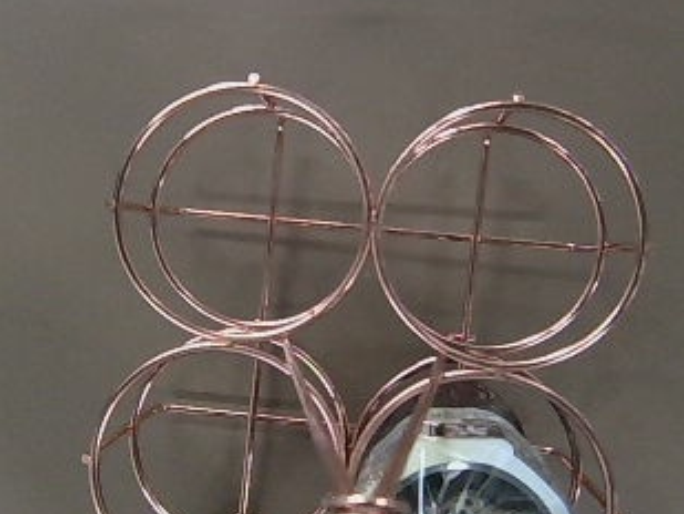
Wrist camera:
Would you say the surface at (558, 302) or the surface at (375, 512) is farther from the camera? the surface at (558, 302)
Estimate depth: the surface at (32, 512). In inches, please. 18.0 in
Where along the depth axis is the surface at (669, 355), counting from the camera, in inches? 18.3 in
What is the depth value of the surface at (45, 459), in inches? 18.1 in
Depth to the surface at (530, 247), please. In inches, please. 18.3 in
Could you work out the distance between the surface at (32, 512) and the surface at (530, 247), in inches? 10.0 in
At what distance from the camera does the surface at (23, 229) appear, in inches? 18.2 in
